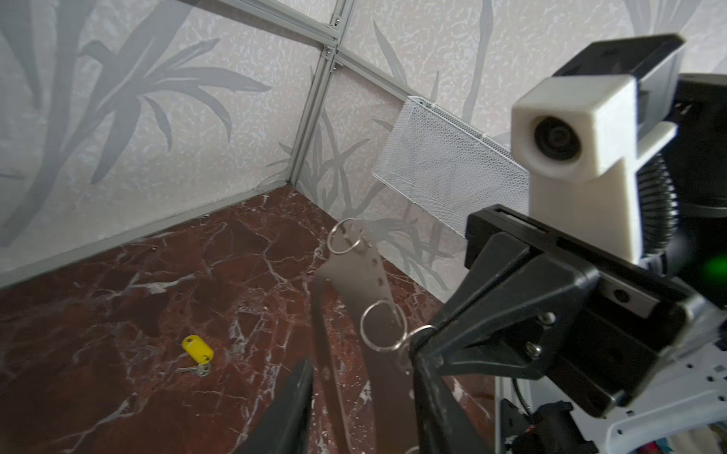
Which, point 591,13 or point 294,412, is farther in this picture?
point 591,13

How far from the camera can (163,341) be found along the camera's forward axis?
0.362 meters

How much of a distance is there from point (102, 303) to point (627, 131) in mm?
550

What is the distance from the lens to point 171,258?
1.489ft

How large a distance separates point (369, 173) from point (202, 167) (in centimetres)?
40.8

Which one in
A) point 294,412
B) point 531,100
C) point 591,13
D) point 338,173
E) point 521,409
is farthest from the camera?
point 338,173

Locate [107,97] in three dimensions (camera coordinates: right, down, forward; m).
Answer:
(-0.350, -0.166, 0.351)

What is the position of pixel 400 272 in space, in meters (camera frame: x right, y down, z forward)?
(0.101, 0.118, 0.712)

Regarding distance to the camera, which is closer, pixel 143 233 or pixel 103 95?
pixel 103 95

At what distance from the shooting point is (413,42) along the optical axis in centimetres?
58.5

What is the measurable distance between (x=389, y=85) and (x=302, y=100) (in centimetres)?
23.8

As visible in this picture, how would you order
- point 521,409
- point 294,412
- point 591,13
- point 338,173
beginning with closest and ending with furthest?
point 294,412 → point 591,13 → point 521,409 → point 338,173

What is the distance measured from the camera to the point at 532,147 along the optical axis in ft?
0.368

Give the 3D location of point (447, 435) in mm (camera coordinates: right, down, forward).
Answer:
(20, 47, 63)

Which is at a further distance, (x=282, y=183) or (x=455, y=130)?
(x=282, y=183)

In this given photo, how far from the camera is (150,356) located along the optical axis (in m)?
0.344

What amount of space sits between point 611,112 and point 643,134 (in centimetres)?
2.7

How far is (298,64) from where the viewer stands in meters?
0.608

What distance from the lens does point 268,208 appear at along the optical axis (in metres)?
0.667

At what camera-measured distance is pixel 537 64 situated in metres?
0.511

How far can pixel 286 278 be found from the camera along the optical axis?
53.2cm

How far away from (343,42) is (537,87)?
2.202 ft

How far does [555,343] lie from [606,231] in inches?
2.22
